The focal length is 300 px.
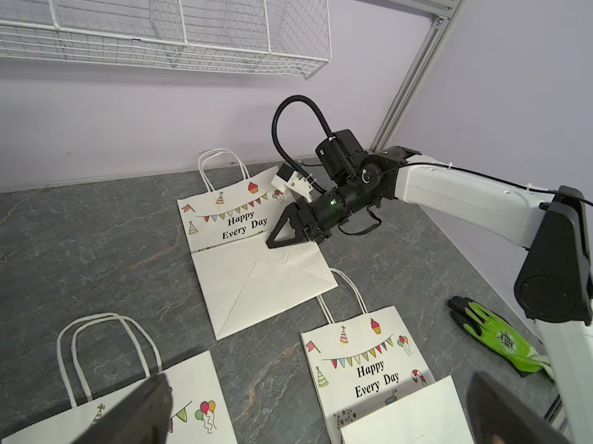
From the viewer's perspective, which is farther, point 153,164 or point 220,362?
point 153,164

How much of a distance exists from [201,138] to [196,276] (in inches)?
11.44

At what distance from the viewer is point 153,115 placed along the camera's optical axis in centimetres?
57.2

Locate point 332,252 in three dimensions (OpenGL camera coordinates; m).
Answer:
(0.077, -0.059, -0.620)

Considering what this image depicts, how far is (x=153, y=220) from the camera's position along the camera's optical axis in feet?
1.813

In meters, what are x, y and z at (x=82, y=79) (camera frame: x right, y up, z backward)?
(-0.331, 0.208, -0.485)

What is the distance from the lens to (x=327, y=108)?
2.484ft

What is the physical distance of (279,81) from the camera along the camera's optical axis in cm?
64.1

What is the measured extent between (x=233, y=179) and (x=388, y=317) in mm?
421

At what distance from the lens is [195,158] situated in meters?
0.674

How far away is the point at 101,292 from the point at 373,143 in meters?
0.793

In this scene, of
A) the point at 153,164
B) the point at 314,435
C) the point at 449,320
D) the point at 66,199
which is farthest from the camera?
the point at 153,164

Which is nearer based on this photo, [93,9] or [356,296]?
[93,9]

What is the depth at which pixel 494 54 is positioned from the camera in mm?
648

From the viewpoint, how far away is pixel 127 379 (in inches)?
15.46

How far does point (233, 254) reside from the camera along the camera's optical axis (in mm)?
542

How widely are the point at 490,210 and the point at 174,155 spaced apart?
1.910 ft

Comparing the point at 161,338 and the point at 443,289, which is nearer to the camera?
the point at 161,338

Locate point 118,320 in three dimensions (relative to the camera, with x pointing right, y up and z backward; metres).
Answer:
(-0.245, -0.128, -0.432)

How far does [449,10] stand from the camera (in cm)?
69.3

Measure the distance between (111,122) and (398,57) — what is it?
2.168 feet

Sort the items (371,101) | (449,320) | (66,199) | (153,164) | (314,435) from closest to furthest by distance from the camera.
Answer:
(314,435)
(66,199)
(449,320)
(153,164)
(371,101)

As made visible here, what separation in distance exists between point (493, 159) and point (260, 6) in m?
0.581
